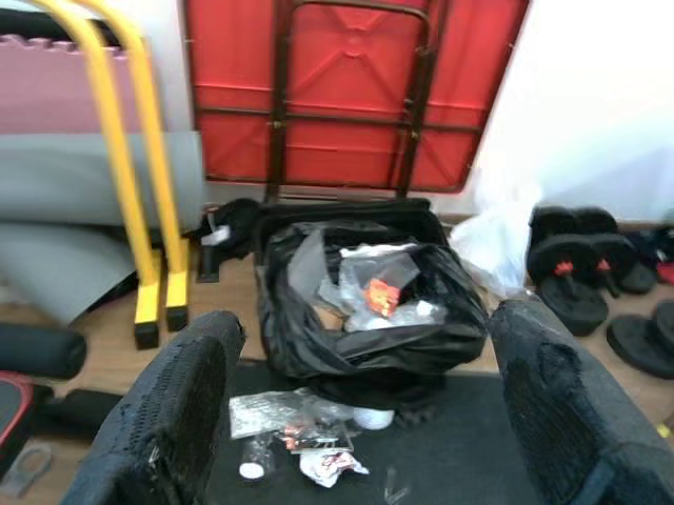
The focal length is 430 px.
Q: Find the depth of the full black trash bag at (363, 305). Tell me briefly.
A: Roughly 37.9 inches from the viewpoint.
Q: Estimate the distance from the camera to the surface at (494, 218). Tell me briefly.
A: Close to 50.8 inches.
Q: i need the depth for the surface at (417, 288)
Answer in a sentence.
A: Its depth is about 40.5 inches.
Q: Work out how far the surface at (262, 68) is from the camera's viewpoint. Answer in a sentence.
A: I'd estimate 42.8 inches.
Q: Has the surface at (284, 152) got more than 79 inches of space between it and the camera? Reply YES or NO.
A: NO
